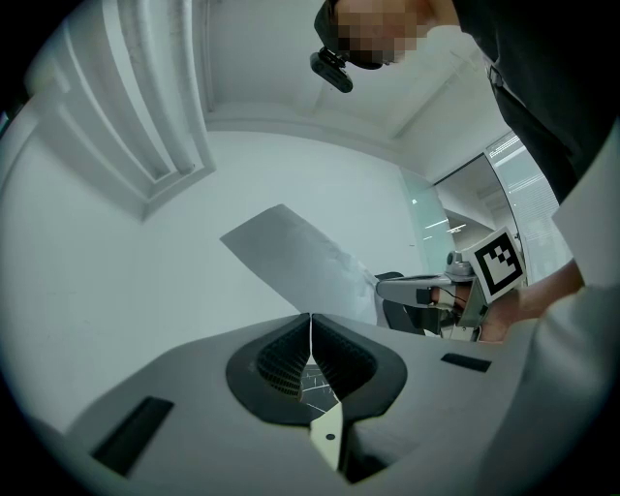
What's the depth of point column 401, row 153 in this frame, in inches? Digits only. 70.6
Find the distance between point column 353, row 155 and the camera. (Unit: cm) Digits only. 143.6
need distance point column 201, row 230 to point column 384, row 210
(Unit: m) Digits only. 1.569
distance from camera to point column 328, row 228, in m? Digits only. 1.118
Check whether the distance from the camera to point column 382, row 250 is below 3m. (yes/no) yes
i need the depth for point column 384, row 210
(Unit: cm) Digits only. 134.9
